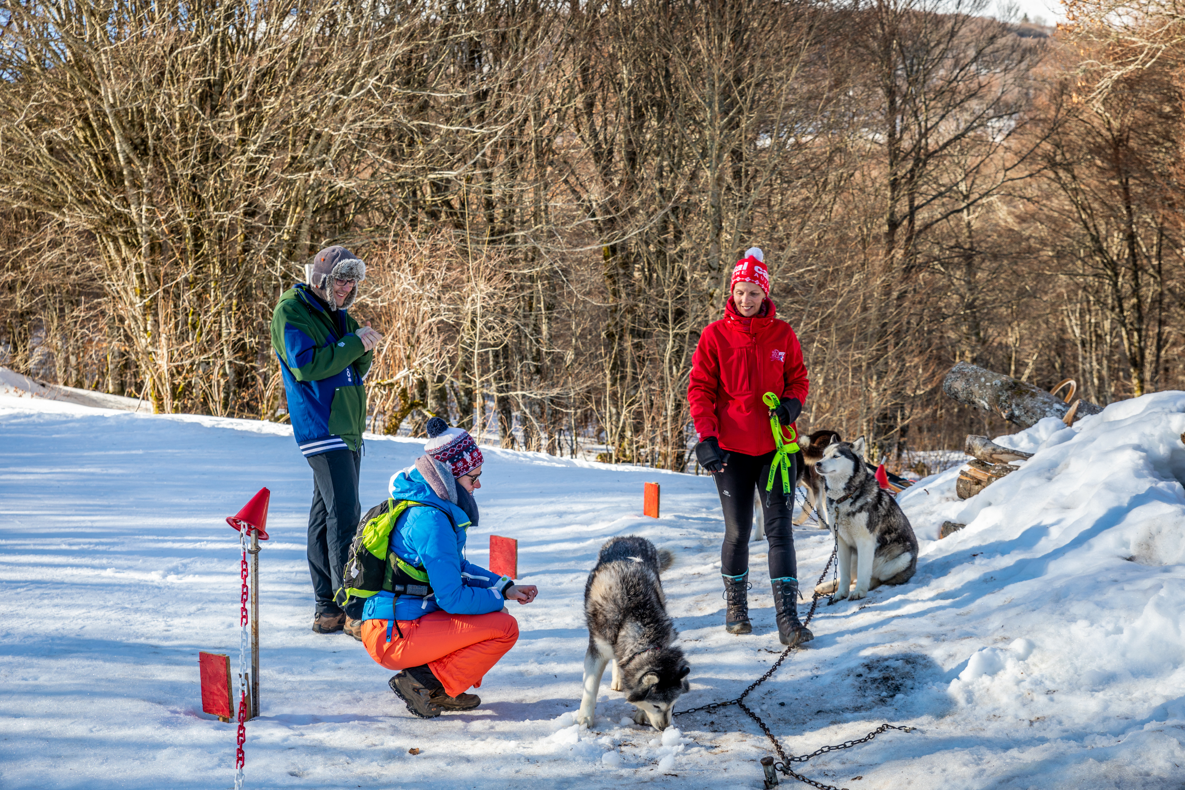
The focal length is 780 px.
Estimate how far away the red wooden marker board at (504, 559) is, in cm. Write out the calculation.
Edges: (503, 536), (502, 576)
Actual size ≈ 27.9 cm
Apparent size = sqrt((503 - 502)^2 + (576 - 536)^2) = 40 px
Depth = focal length * actual size / apparent size = 780 * 27.9 / 40 = 544.0 cm
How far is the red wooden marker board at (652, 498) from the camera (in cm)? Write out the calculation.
Edges: (651, 482), (651, 517)
Actual size ≈ 31.5 cm
Apparent size = 517 - 482 = 35 px
Depth = focal length * actual size / apparent size = 780 * 31.5 / 35 = 702.0 cm
